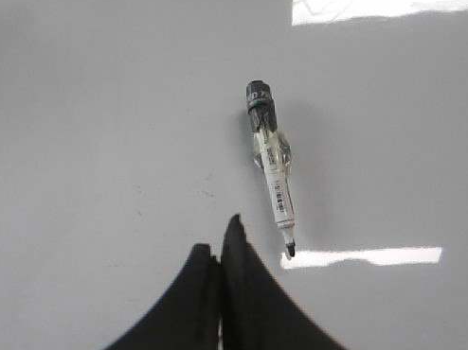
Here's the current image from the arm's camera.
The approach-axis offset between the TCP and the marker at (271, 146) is 23.8 centimetres.
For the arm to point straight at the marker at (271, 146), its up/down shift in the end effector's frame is 3.3 centimetres down.
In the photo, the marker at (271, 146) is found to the right of the gripper.
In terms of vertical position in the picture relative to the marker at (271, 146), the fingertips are further down.
